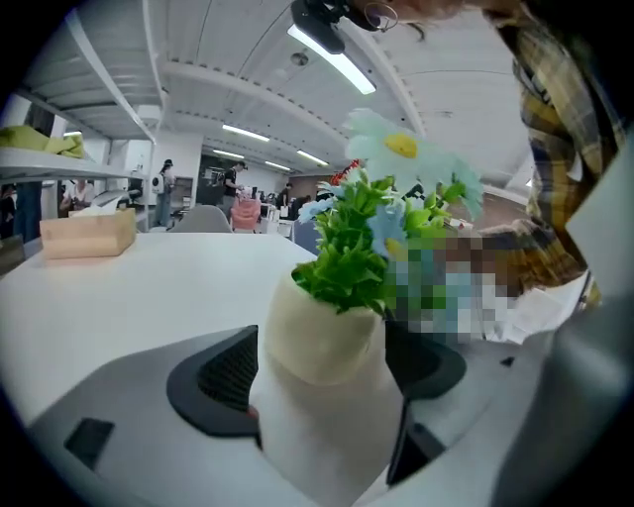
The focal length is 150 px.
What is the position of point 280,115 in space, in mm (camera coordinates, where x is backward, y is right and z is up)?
(-2669, -897, 3160)

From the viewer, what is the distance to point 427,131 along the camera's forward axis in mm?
2007

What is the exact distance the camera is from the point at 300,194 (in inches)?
198.23

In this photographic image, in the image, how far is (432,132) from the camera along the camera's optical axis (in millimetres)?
1967

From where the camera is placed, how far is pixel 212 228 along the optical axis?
3.006ft

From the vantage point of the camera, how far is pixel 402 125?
212.8cm

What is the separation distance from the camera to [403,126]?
2151 mm

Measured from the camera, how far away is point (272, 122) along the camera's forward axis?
9.897 feet

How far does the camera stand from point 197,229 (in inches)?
33.69

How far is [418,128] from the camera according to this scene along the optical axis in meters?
1.842
